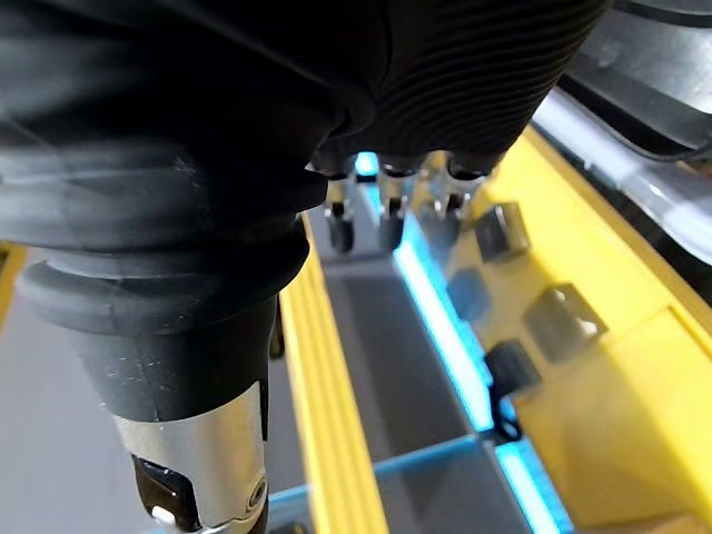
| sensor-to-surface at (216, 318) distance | 2.6 inches. |
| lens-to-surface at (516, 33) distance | 2.4 inches. |
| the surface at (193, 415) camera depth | 3.2 inches. |
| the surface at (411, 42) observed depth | 2.4 inches. |
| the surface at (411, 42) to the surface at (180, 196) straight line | 1.9 inches. |
